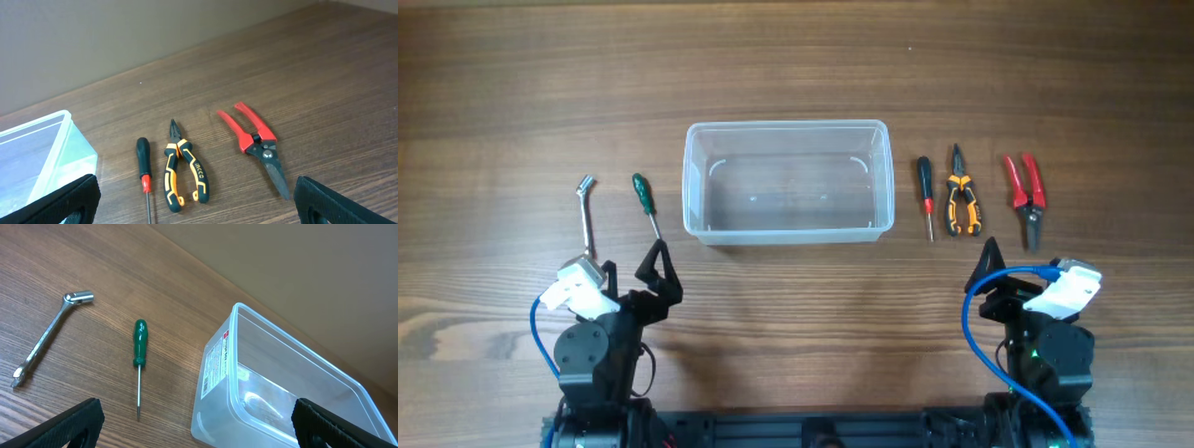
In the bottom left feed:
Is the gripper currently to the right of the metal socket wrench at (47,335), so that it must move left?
Yep
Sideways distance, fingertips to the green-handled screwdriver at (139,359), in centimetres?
Roughly 7.3 centimetres left for the green-handled screwdriver at (139,359).
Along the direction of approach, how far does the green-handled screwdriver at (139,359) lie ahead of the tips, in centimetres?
That'd be 14.2 centimetres.
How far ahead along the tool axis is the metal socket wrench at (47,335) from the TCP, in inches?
About 4.6 inches, forward only.
